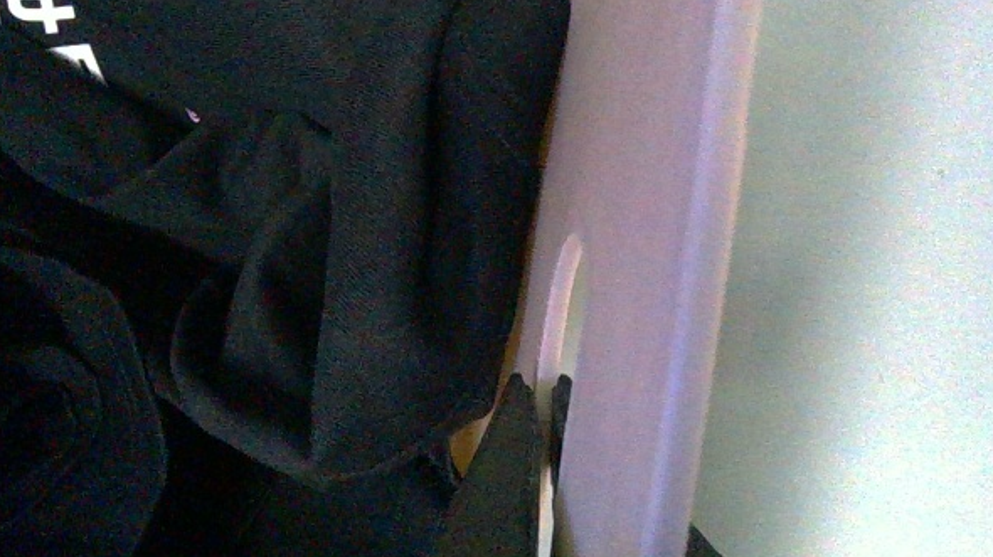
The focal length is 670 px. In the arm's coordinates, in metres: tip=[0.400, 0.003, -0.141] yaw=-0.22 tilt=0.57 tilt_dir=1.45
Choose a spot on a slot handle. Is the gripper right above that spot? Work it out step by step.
Slot handle: at (559, 305)
Going straight down, the gripper lands at: (516, 372)
Gap right in the image ~ 0.006 m
Gap up in the image ~ 0.014 m
Image right, in the arm's axes = (cos(yaw), sin(yaw)) = (cos(-0.22), sin(-0.22)) = (0.976, -0.218)
Image up, in the arm's axes = (-sin(yaw), cos(yaw)) = (0.218, 0.976)
Move = gap right * image right + gap up * image up = 0.006 * (0.976, -0.218) + 0.014 * (0.218, 0.976) = (0.009, 0.012) m
New position = tip + move = (0.400, 0.003) + (0.009, 0.012) = (0.409, 0.015) m
Distance to move = sqrt(0.009**2 + 0.012**2) = 0.015 m
Lined up (within 0.02 m)? 0.015 < 0.02, so yes
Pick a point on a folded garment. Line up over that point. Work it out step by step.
Folded garment: at (182, 169)
Going straight down, the gripper lands at: (516, 372)
Gap right in the image ~ -0.105 m
Gap up in the image ~ 0.049 m
Image right, in the arm's axes = (cos(yaw), sin(yaw)) = (cos(-0.22), sin(-0.22)) = (0.976, -0.218)
Image up, in the arm's axes = (-sin(yaw), cos(yaw)) = (0.218, 0.976)
Move = gap right * image right + gap up * image up = -0.105 * (0.976, -0.218) + 0.049 * (0.218, 0.976) = (-0.092, 0.071) m
New position = tip + move = (0.400, 0.003) + (-0.092, 0.071) = (0.308, 0.074) m
Distance to move = sqrt((-0.092)**2 + 0.071**2) = 0.116 m
Already lined up (within 0.02 m)? 0.116 >= 0.02, so no
